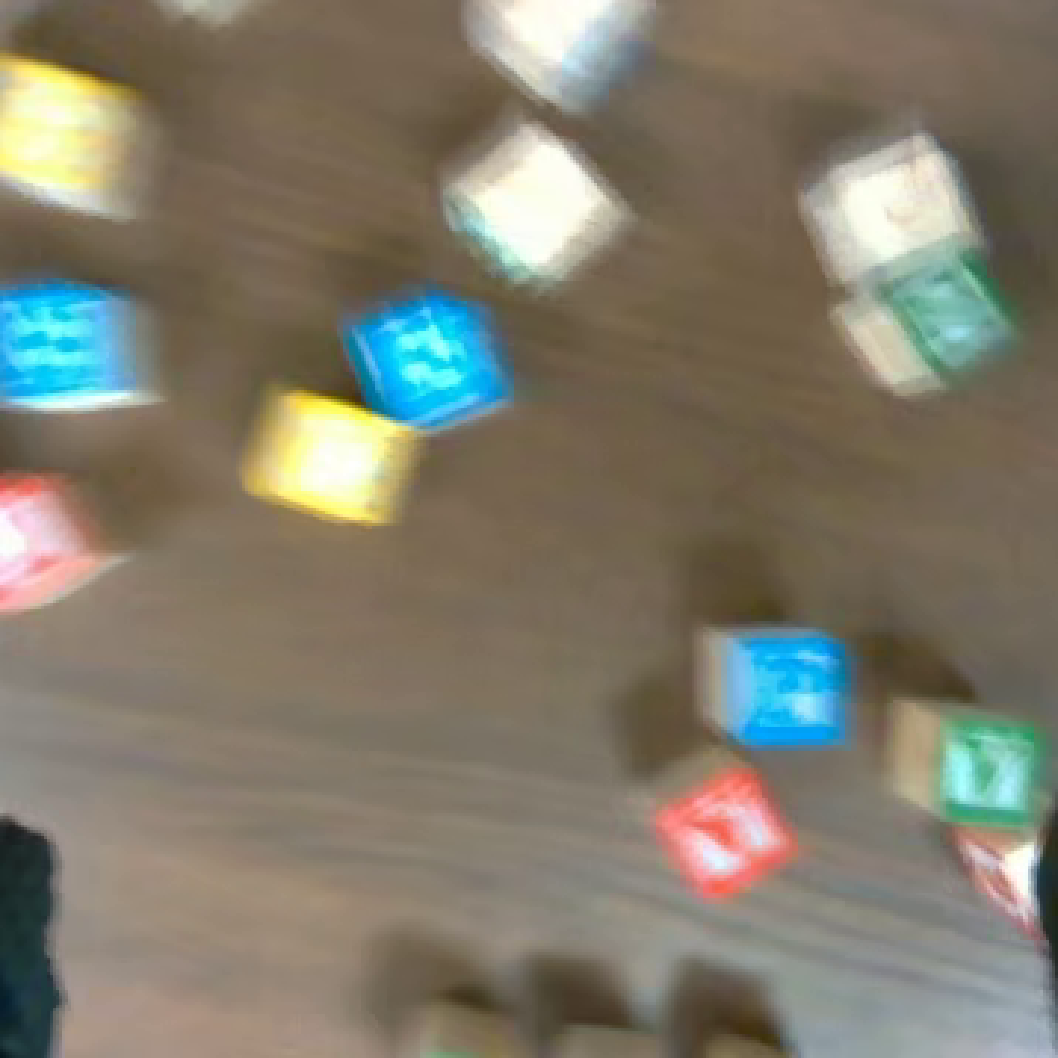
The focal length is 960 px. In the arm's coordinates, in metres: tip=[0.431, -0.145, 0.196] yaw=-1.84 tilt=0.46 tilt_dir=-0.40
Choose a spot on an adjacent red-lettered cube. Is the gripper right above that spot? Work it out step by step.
Adjacent red-lettered cube: at (722, 826)
Where the gripper would land: (469, 635)
Gap right in the image ≈ 0.074 m
Gap up in the image ≈ -0.052 m
Image right, in the arm's axes = (cos(yaw), sin(yaw)) = (cos(-1.84), sin(-1.84)) = (-0.266, -0.964)
Image up, in the arm's axes = (-sin(yaw), cos(yaw)) = (0.964, -0.266)
Move = gap right × image right + gap up × image up = 0.074 × (-0.266, -0.964) + (-0.052) × (0.964, -0.266) = (-0.070, -0.058) m
Goal = tip + move = (0.431, -0.145) + (-0.070, -0.058) = (0.361, -0.203) m
Length of the move = √((-0.070)² + (-0.058)²) = 0.091 m
Lined up (within 0.02 m)? 0.091 ≥ 0.02, so no
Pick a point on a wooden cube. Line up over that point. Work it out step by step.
Wooden cube: at (964, 760)
Where the gripper would land: (469, 635)
Gap right in the image ≈ 0.145 m
Gap up in the image ≈ -0.034 m
Image right, in the arm's axes = (cos(yaw), sin(yaw)) = (cos(-1.84), sin(-1.84)) = (-0.266, -0.964)
Image up, in the arm's axes = (-sin(yaw), cos(yaw)) = (0.964, -0.266)
Move = gap right × image right + gap up × image up = 0.145 × (-0.266, -0.964) + (-0.034) × (0.964, -0.266) = (-0.071, -0.131) m
Goal = tip + move = (0.431, -0.145) + (-0.071, -0.131) = (0.360, -0.276) m
Length of the move = √((-0.071)² + (-0.131)²) = 0.149 m
Lined up to begin with (within 0.02 m)? 0.149 ≥ 0.02, so no
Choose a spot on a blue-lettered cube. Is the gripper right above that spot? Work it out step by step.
Blue-lettered cube: at (427, 350)
Where the gripper would land: (469, 635)
Gap right in the image ≈ -0.014 m
Gap up in the image ≈ 0.083 m
Image right, in the arm's axes = (cos(yaw), sin(yaw)) = (cos(-1.84), sin(-1.84)) = (-0.266, -0.964)
Image up, in the arm's axes = (-sin(yaw), cos(yaw)) = (0.964, -0.266)
Move = gap right × image right + gap up × image up = -0.014 × (-0.266, -0.964) + 0.083 × (0.964, -0.266) = (0.084, -0.009) m
Goal = tip + move = (0.431, -0.145) + (0.084, -0.009) = (0.515, -0.154) m
Length of the move = √(0.084² + (-0.009)²) = 0.084 m
Lined up (within 0.02 m)? 0.084 ≥ 0.02, so no
